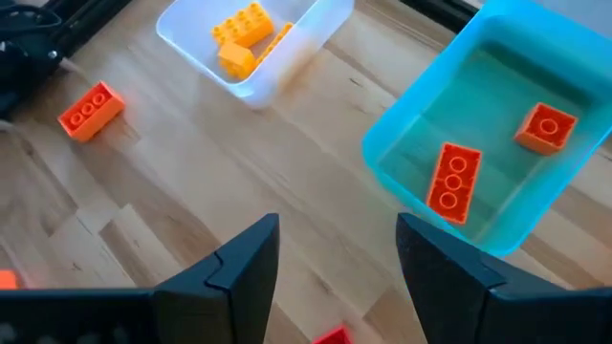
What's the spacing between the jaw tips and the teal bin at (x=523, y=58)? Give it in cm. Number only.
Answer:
28.5
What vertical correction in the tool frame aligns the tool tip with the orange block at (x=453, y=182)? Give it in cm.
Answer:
4.3 down
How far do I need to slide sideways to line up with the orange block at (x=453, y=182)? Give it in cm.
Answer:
10.8 right
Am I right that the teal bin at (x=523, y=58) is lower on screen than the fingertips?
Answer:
no
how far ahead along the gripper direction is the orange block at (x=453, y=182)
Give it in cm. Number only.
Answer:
14.6
